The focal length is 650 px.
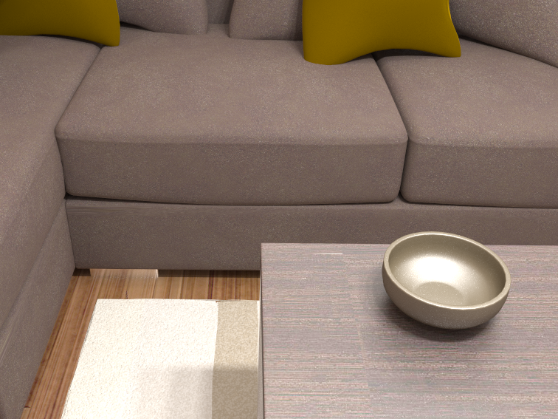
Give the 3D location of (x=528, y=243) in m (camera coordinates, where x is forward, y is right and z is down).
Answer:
(2.05, 0.77, 0.10)

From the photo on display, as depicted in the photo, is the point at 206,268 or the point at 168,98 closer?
the point at 168,98

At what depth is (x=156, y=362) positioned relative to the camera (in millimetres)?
1804

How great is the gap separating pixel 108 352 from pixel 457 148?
113cm

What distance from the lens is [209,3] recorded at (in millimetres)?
2584

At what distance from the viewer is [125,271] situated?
2097 mm

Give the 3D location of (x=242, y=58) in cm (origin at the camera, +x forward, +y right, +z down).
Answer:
(217, -12, -50)

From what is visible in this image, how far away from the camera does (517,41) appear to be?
88.0 inches

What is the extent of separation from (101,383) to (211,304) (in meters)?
0.42

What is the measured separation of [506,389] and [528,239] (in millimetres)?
1090

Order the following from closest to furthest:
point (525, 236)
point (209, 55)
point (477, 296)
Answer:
point (477, 296) → point (525, 236) → point (209, 55)

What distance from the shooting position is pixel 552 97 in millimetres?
1998

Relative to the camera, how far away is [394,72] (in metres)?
2.19

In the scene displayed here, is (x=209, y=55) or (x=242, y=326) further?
(x=209, y=55)

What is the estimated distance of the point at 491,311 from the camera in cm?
111

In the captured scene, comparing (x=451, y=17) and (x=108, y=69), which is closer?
(x=108, y=69)

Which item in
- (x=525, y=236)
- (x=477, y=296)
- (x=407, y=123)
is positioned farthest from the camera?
(x=525, y=236)

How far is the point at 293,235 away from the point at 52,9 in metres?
1.17

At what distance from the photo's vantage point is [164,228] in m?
1.97

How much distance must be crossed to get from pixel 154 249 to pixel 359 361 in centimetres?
107

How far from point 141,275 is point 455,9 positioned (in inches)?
56.6

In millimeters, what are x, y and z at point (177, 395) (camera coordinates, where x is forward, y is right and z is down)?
(1708, -266, 486)

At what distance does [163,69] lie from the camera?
208 centimetres
